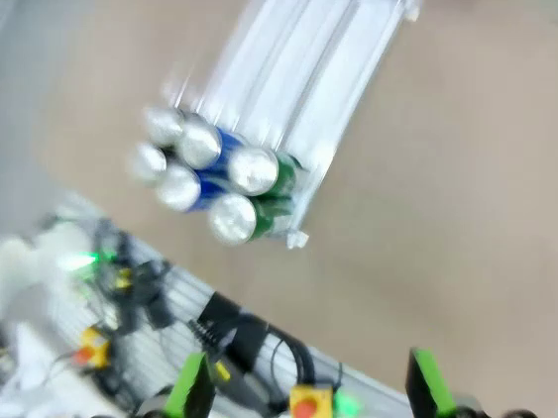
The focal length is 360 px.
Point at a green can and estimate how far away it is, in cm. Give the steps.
Location: (259, 171)
Opposite edges: (265, 195), (268, 150)
Apparent span = √((268 - 265)² + (195 - 150)²) = 45 px
True span ≈ 4.5 cm
Depth = focal length × true span / apparent span = 360 × 4.5 / 45 = 36.0 cm
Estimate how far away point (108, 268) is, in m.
0.74
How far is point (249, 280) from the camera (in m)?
0.51
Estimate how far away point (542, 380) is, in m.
0.43
